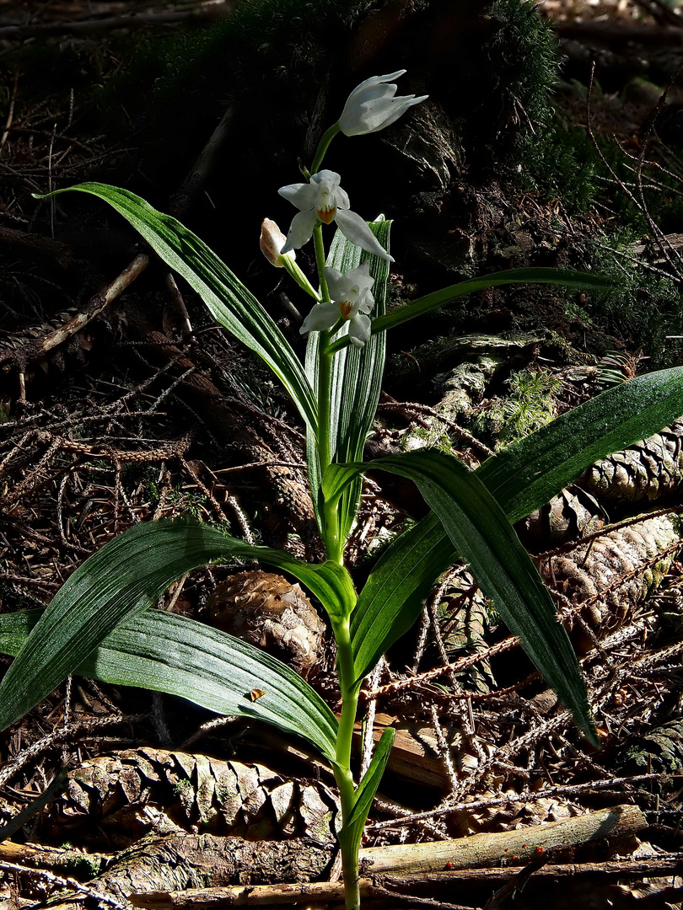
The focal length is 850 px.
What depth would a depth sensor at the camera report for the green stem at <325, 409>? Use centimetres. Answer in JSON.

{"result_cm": 29.4}

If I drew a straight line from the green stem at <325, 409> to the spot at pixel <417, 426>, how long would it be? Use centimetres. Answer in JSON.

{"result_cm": 17.0}

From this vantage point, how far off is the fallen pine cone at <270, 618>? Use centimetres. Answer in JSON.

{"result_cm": 35.3}

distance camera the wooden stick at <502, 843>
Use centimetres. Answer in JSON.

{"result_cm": 30.2}

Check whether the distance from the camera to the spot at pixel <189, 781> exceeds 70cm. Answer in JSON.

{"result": false}

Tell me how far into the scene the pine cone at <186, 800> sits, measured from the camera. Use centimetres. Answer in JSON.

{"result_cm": 31.1}

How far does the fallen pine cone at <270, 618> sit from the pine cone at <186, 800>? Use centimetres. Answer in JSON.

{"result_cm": 7.7}

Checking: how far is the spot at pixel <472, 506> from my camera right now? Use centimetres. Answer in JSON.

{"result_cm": 23.9}

